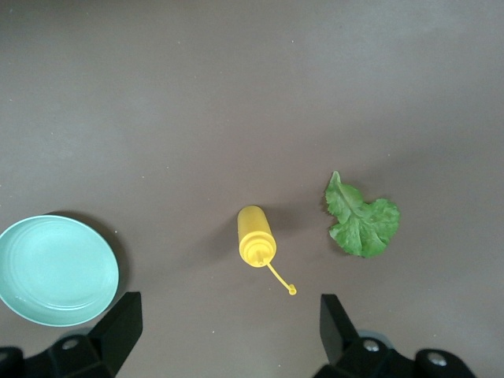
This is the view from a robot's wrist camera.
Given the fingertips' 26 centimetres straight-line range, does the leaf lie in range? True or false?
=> False.
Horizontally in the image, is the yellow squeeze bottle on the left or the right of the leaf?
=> Left.
